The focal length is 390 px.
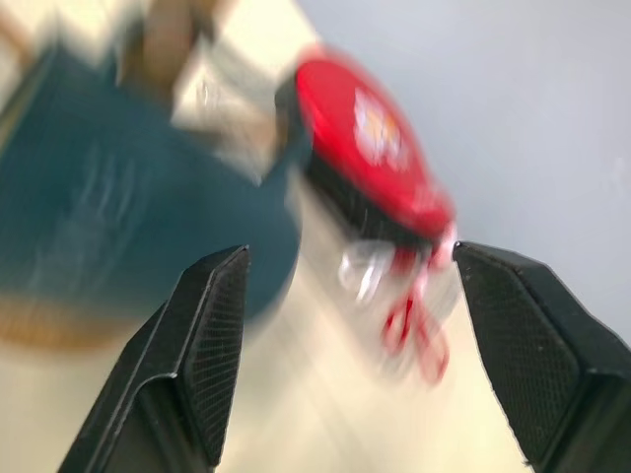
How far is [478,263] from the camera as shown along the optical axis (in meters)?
0.088

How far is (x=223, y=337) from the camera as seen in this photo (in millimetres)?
76

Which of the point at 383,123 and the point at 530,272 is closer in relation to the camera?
the point at 530,272

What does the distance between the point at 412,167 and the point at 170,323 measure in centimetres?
35.3

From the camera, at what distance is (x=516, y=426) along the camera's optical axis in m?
0.073

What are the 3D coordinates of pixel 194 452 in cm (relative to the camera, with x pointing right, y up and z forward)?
(-2.0, -3.7, 6.6)

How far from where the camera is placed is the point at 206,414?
6.6 centimetres

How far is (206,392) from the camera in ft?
0.218

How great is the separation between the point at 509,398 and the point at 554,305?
21mm

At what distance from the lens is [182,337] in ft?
0.203

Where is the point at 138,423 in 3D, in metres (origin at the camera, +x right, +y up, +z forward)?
(-0.024, -0.027, 0.055)

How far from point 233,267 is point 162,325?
2.2cm

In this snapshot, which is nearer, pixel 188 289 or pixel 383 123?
pixel 188 289

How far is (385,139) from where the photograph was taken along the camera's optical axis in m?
0.379

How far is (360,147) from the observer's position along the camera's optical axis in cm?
34.0

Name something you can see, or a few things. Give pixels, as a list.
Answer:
- mug (109, 208)
